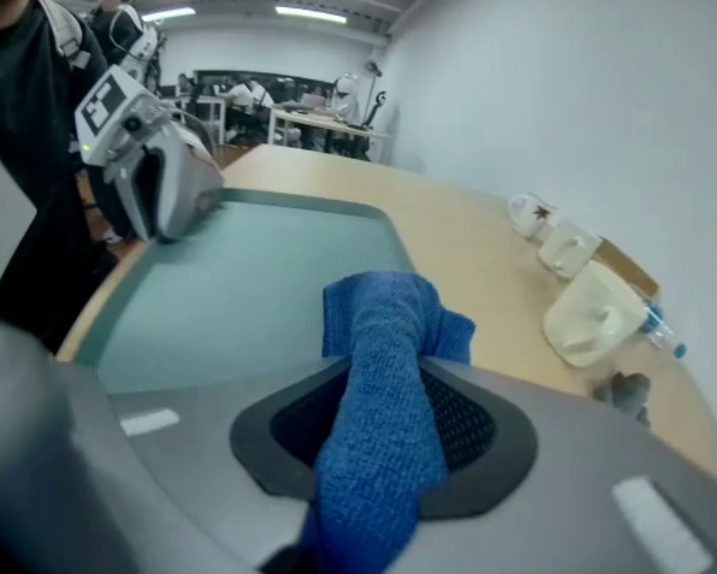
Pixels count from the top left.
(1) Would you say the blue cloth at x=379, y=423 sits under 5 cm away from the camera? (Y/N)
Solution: N.
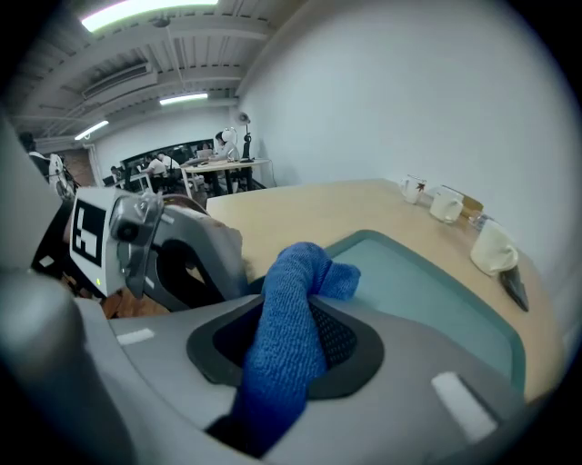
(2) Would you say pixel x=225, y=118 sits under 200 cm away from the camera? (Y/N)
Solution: N.
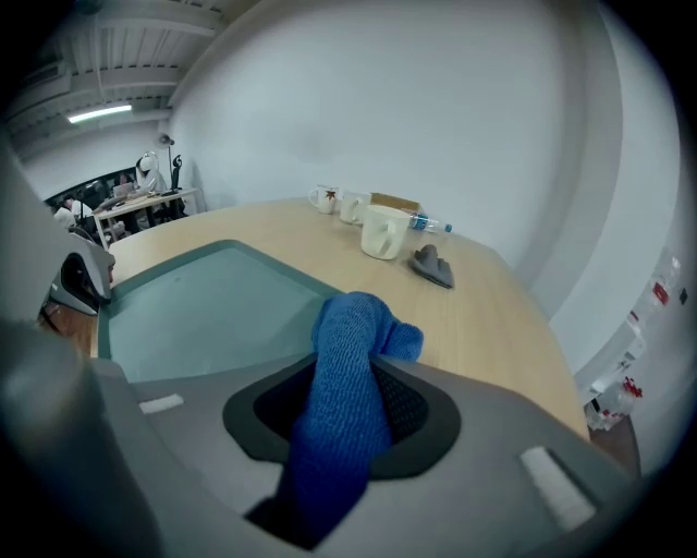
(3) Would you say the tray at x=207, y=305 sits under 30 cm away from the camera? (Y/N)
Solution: Y.
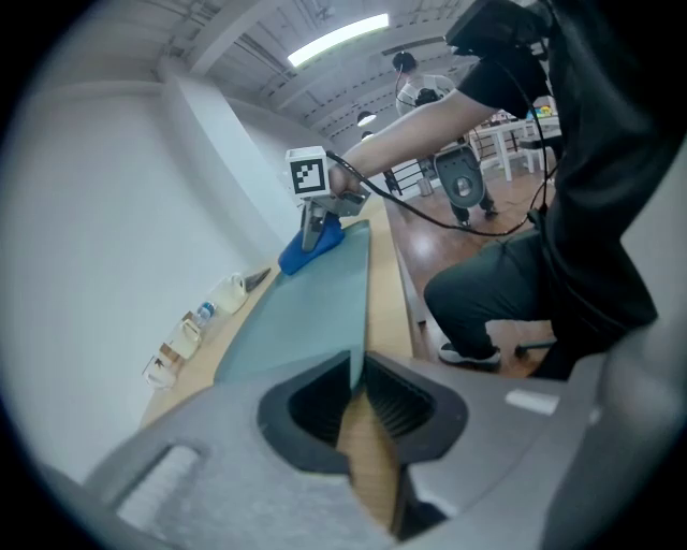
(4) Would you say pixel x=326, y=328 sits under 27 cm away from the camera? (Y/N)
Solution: Y.
